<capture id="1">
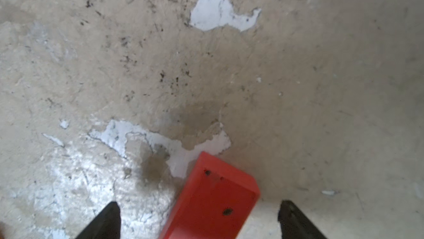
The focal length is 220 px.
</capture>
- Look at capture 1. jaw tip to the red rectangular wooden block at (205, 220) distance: 5 millimetres.
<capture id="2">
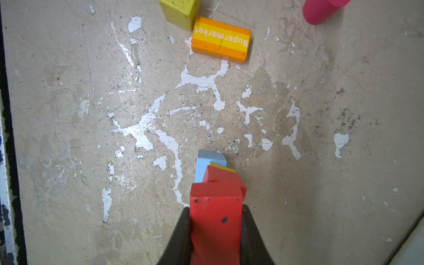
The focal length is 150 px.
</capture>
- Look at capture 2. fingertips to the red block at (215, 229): 9 millimetres.
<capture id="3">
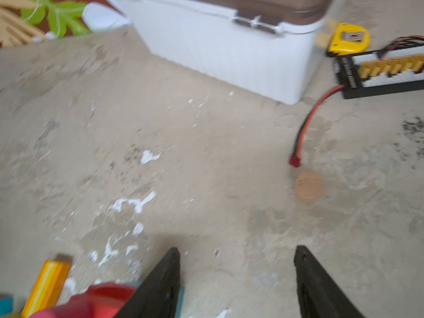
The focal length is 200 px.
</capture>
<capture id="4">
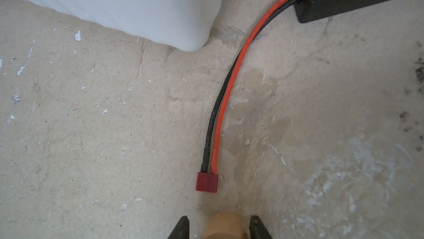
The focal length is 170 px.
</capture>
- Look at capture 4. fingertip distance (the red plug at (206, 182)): 24 millimetres.
